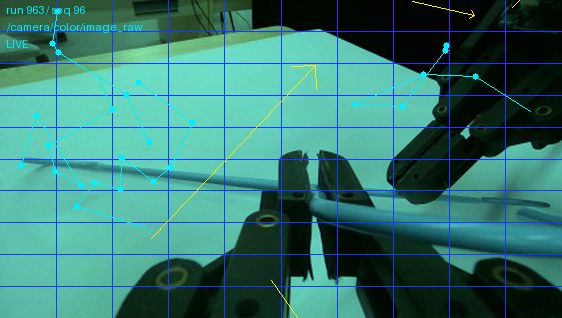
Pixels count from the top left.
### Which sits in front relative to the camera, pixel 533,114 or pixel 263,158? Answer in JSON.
{"value": "pixel 533,114"}

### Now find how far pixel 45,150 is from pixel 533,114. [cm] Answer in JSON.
{"value_cm": 32.8}

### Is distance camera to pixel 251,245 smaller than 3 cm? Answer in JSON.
{"value": false}

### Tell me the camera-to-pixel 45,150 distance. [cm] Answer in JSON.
{"value_cm": 24.0}

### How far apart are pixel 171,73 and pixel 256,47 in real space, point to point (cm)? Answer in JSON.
{"value_cm": 16.2}

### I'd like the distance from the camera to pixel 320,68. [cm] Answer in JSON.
{"value_cm": 44.2}

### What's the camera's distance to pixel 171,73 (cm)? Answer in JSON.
{"value_cm": 36.8}

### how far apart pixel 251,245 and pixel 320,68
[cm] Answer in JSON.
{"value_cm": 41.5}

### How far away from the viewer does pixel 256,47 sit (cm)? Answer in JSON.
{"value_cm": 47.2}

